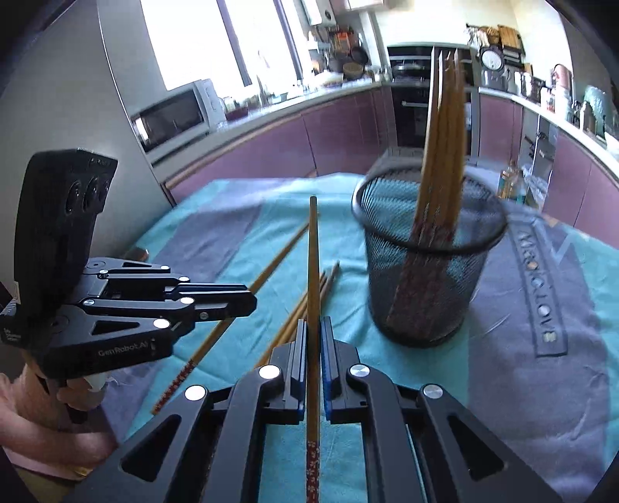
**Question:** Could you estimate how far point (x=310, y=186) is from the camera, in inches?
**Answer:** Around 12.7 inches.

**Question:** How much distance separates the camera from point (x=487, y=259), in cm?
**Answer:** Around 17.7 centimeters.

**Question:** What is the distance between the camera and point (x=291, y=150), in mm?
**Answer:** Around 926 millimeters.

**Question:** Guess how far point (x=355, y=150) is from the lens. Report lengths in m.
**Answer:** Around 1.465 meters.

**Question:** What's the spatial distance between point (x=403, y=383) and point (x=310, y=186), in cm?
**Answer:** Around 27.5 centimeters.

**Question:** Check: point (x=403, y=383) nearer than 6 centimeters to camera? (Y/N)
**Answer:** N.

